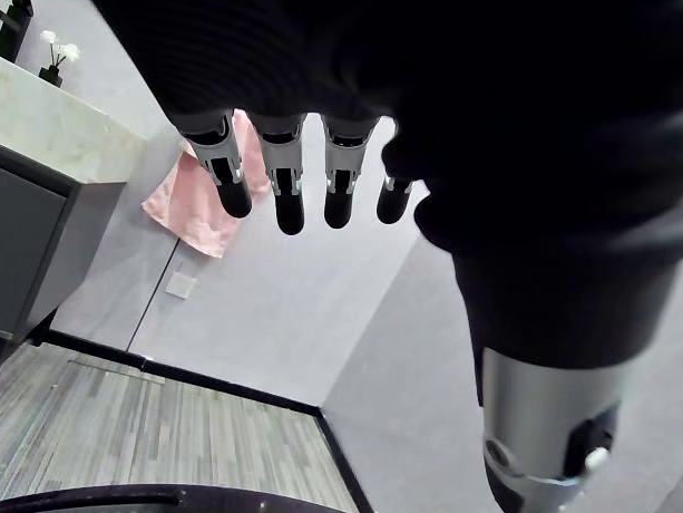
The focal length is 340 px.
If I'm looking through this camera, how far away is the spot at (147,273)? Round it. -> Around 1.14 metres
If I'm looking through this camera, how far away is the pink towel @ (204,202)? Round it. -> Around 1.14 metres
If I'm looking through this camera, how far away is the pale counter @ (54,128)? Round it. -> Around 0.65 metres
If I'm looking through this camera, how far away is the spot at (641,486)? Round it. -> Around 0.60 metres
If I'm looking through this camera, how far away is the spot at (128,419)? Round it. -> Around 1.00 metres
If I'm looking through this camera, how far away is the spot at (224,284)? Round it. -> Around 1.23 metres
